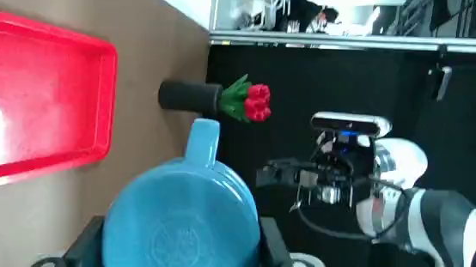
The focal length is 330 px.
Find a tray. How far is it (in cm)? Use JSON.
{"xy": [47, 76], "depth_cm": 61.7}
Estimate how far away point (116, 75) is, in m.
0.772
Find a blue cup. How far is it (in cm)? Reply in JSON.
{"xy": [182, 232], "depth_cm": 12.5}
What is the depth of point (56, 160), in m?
0.643
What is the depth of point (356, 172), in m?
0.504
